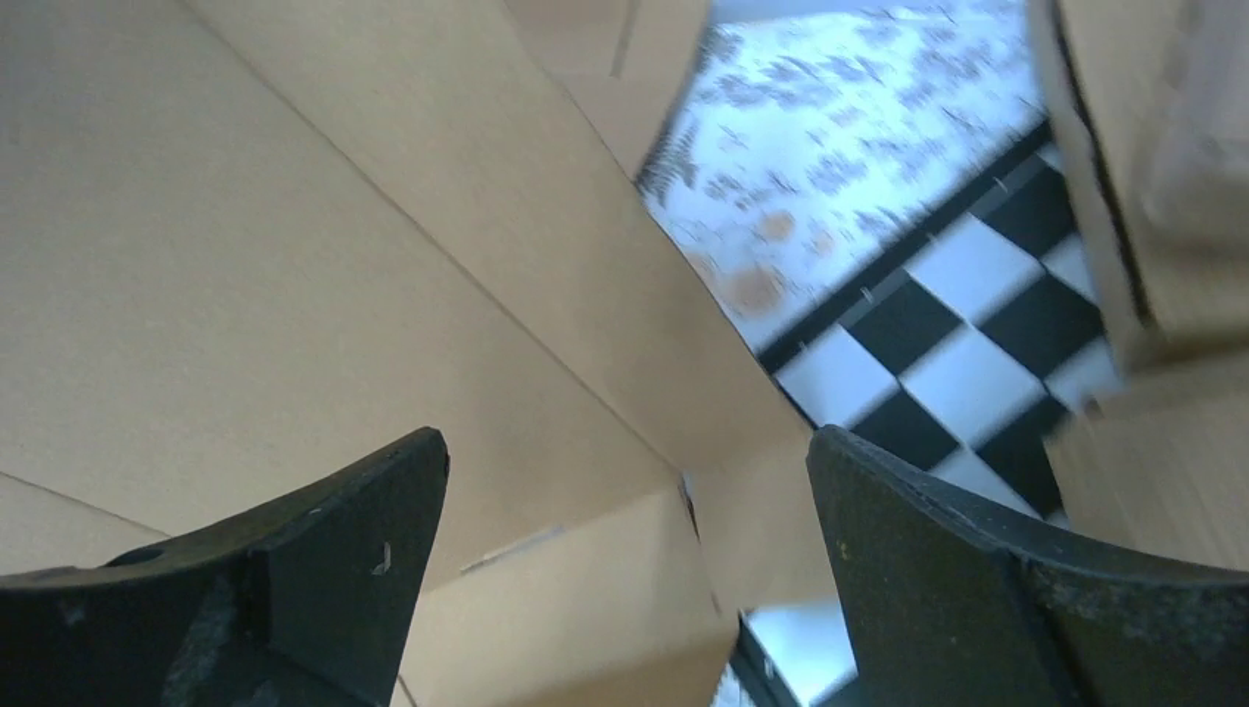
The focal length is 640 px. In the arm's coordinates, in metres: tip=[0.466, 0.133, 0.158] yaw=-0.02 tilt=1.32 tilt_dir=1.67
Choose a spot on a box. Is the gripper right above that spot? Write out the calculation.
Box: pixel (1173, 290)
Spot straight below the gripper: (766, 525)
Offset right in the picture ≈ 0.135 m
Offset up in the picture ≈ 0.048 m
Picture right, in the arm's axes = (cos(yaw), sin(yaw)) = (cos(-0.02), sin(-0.02)) = (1.000, -0.020)
Picture up, in the arm's axes = (-sin(yaw), cos(yaw)) = (0.020, 1.000)
Move = offset right · picture right + offset up · picture up = 0.135 · (1.000, -0.020) + 0.048 · (0.020, 1.000) = (0.136, 0.045) m
New position = tip + move = (0.466, 0.133) + (0.136, 0.045) = (0.602, 0.178) m
Length of the move = √(0.136² + 0.045²) = 0.143 m
Lined up (within 0.02 m)? 0.143 ≥ 0.02, so no
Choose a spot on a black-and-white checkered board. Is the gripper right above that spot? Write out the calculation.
Black-and-white checkered board: pixel (956, 364)
Spot straight below the gripper: (766, 525)
Offset right in the picture ≈ 0.080 m
Offset up in the picture ≈ 0.057 m
Picture right, in the arm's axes = (cos(yaw), sin(yaw)) = (cos(-0.02), sin(-0.02)) = (1.000, -0.020)
Picture up, in the arm's axes = (-sin(yaw), cos(yaw)) = (0.020, 1.000)
Move = offset right · picture right + offset up · picture up = 0.080 · (1.000, -0.020) + 0.057 · (0.020, 1.000) = (0.081, 0.055) m
New position = tip + move = (0.466, 0.133) + (0.081, 0.055) = (0.547, 0.188) m
Length of the move = √(0.081² + 0.055²) = 0.098 m
Lined up (within 0.02 m)? 0.098 ≥ 0.02, so no
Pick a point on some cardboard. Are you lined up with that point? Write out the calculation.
Cardboard: pixel (613, 47)
Spot straight below the gripper: (766, 525)
Offset right in the picture ≈ -0.073 m
Offset up in the picture ≈ 0.309 m
Picture right, in the arm's axes = (cos(yaw), sin(yaw)) = (cos(-0.02), sin(-0.02)) = (1.000, -0.020)
Picture up, in the arm's axes = (-sin(yaw), cos(yaw)) = (0.020, 1.000)
Move = offset right · picture right + offset up · picture up = -0.073 · (1.000, -0.020) + 0.309 · (0.020, 1.000) = (-0.067, 0.310) m
New position = tip + move = (0.466, 0.133) + (-0.067, 0.310) = (0.399, 0.443) m
Length of the move = √((-0.067)² + 0.310²) = 0.317 m
Lined up (within 0.02 m)? 0.317 ≥ 0.02, so no
